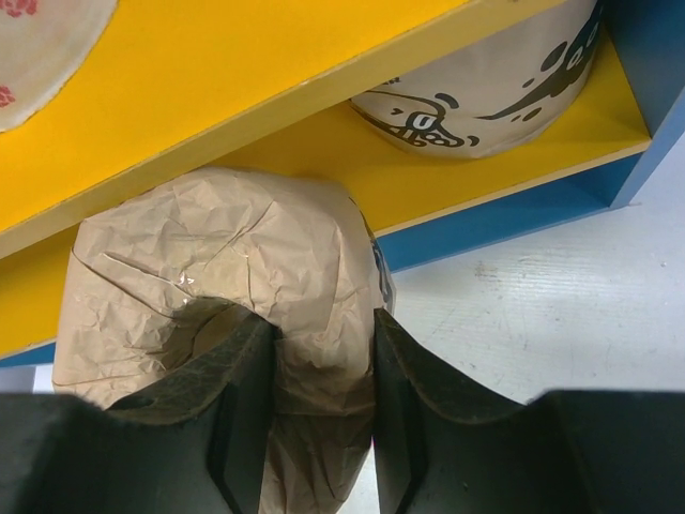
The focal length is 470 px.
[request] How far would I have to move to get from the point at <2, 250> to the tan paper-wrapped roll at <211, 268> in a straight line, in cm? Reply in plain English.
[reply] It comes to 6.9 cm.
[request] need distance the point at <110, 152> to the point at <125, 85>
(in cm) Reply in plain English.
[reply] Approximately 1.7 cm.
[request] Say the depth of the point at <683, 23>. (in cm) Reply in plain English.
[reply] That's 12.9 cm.
